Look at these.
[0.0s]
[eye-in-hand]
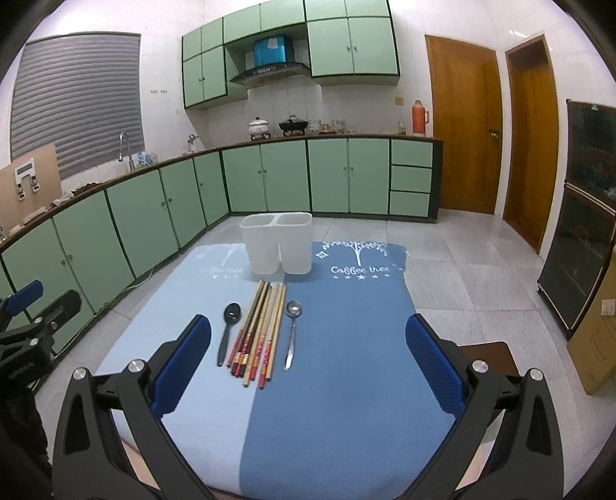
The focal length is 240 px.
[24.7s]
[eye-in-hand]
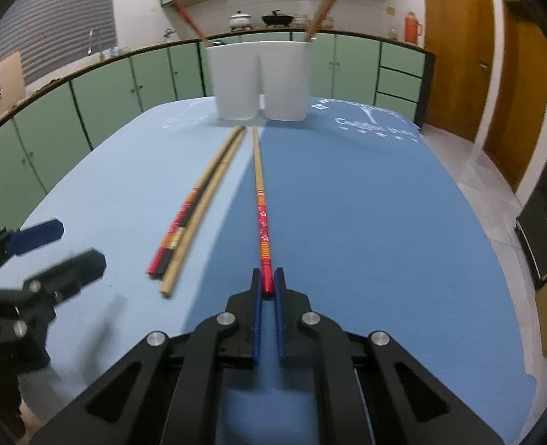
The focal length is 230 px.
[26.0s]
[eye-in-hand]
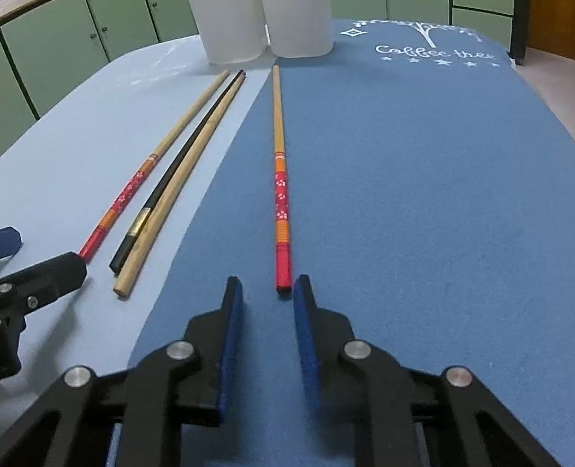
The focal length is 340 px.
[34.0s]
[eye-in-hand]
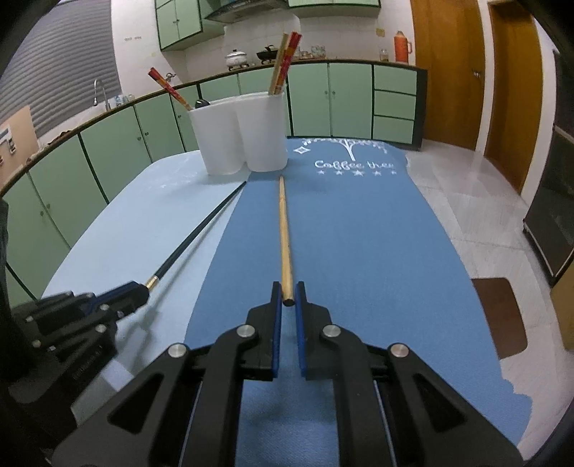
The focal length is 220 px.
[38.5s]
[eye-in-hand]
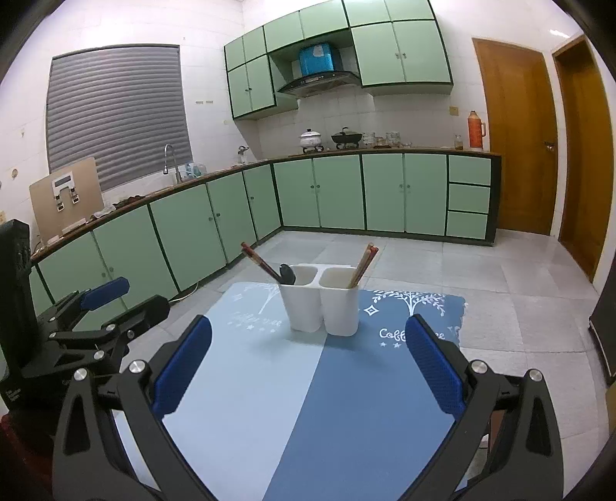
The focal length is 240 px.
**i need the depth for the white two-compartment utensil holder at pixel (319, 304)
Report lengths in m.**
0.431

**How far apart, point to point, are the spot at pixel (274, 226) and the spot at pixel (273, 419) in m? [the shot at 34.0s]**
0.183

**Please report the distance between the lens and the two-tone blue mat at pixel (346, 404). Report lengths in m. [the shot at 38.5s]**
0.306

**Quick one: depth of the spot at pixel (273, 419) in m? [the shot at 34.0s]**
0.100

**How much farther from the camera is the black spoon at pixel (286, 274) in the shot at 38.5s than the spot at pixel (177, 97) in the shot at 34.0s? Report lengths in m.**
0.209

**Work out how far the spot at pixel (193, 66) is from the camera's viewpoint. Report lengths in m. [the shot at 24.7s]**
1.685

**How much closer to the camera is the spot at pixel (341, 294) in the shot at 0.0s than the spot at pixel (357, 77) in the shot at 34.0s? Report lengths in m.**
0.924

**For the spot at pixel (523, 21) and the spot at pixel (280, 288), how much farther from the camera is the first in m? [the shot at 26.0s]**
1.063

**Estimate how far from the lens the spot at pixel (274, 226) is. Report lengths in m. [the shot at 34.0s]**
0.236

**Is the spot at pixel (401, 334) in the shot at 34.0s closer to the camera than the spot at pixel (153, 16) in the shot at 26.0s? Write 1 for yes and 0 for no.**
1

